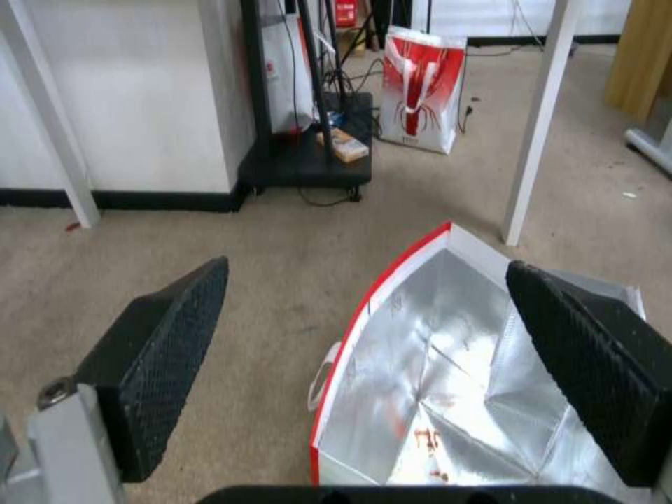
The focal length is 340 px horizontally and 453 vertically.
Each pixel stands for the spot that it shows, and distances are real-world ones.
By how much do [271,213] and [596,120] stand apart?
145.2cm

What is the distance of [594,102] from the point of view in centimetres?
163.5

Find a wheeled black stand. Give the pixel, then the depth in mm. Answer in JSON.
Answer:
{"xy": [307, 158], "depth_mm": 1081}

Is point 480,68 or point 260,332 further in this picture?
point 480,68

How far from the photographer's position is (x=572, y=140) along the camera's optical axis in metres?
1.326

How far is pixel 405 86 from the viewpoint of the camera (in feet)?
3.963

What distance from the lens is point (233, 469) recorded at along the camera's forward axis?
50.6 cm

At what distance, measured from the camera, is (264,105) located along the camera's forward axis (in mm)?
989

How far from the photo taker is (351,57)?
2.308m

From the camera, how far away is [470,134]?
1.392m

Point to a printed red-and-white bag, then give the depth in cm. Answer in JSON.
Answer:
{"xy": [421, 91], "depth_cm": 118.9}

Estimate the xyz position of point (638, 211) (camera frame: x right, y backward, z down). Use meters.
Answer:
(0.873, -0.984, -0.090)

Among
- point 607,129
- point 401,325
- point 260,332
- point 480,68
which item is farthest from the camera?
point 480,68

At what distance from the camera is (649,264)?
81.6 centimetres

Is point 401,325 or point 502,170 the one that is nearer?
point 401,325

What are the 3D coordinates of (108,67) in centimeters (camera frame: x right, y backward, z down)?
(-58.4, -85.3, -35.3)

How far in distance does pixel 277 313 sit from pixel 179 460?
11.15 inches

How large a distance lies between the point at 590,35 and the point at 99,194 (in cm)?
319.1

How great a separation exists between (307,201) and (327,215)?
0.301ft
